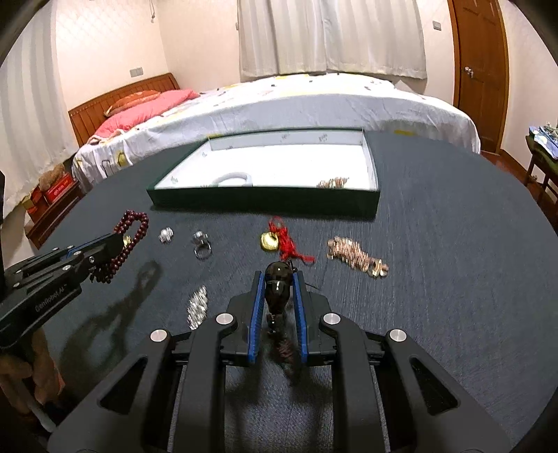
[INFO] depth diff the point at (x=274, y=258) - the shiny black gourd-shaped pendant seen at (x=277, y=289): 84mm
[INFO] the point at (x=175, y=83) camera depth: 1793mm
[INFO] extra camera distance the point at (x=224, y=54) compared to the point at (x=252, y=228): 1315mm
